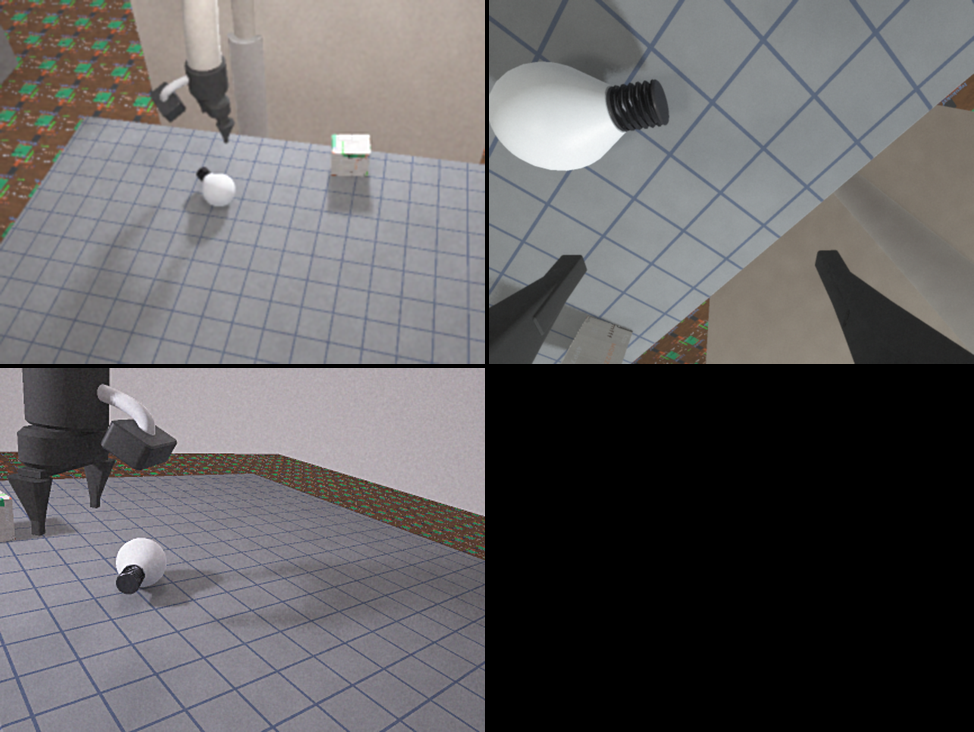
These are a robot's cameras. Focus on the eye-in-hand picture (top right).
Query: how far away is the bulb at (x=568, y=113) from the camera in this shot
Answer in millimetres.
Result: Maybe 117 mm.
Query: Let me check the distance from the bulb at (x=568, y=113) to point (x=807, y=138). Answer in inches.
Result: I get 6 in.
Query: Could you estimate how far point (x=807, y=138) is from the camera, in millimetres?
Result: 179 mm.
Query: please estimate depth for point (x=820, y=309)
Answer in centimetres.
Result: 52 cm.
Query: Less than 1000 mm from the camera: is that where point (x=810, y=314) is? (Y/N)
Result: Y
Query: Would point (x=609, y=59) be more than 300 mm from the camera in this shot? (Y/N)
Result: N
